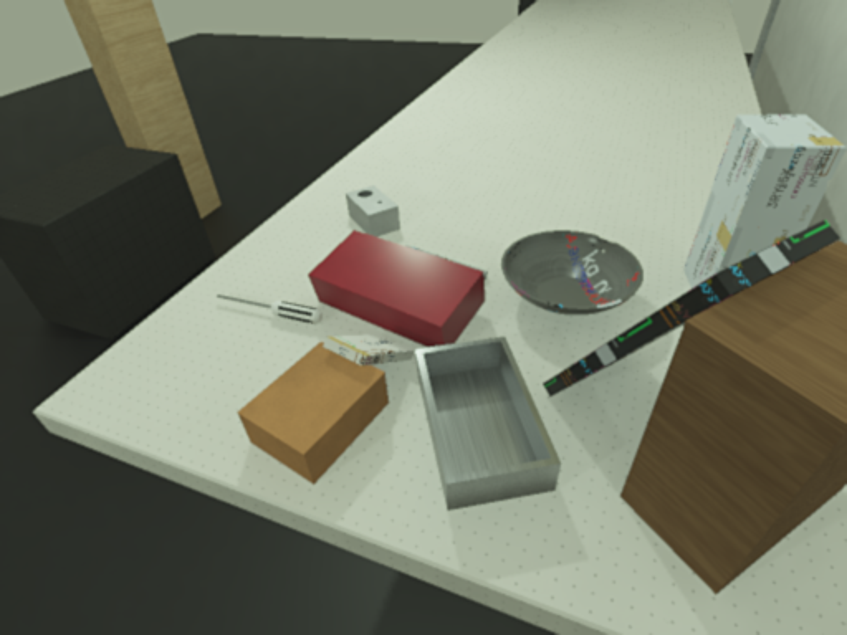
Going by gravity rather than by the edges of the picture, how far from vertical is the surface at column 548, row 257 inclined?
50 degrees.
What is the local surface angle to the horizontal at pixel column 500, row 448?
0 degrees.
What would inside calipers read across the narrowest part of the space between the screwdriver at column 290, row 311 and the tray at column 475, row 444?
117 mm.
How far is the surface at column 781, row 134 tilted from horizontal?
0 degrees.
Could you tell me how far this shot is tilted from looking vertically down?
50 degrees.
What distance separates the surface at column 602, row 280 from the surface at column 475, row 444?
228 mm.
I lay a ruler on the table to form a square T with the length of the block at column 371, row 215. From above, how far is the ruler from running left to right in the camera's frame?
28 degrees.
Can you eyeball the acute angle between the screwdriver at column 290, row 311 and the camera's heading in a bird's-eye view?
68 degrees.
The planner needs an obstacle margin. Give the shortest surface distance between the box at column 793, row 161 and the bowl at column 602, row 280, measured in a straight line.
57 mm.
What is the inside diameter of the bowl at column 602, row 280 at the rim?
122 mm.
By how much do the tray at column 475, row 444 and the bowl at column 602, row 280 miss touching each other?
50 mm.
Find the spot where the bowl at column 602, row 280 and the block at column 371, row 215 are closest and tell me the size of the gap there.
156 mm.
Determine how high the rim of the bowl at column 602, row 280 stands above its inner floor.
32 mm.
